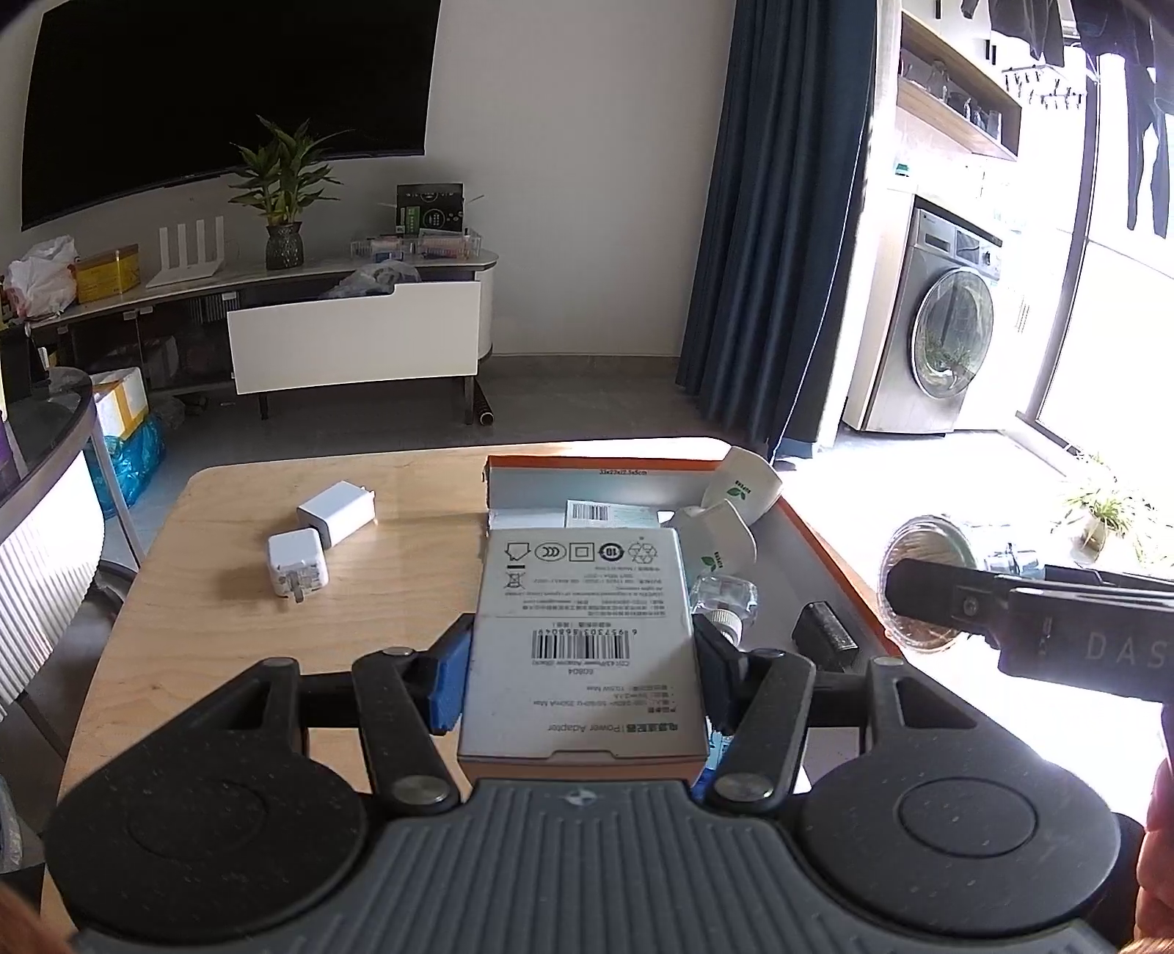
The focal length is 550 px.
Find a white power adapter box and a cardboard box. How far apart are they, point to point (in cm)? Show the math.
White power adapter box: pixel (585, 684), depth ≈ 12.1 cm
Cardboard box: pixel (119, 395), depth ≈ 91.7 cm
Offset in the image plane ≈ 112.6 cm
Depth offset = 91.7 − 12.1 = 79.6 cm
Distance = √(offset in the image plane² + depth offset²) = √(112.6² + 79.6²) = 137.9 cm
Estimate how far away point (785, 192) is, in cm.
117.5
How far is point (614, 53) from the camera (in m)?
1.220
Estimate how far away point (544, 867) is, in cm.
4.6
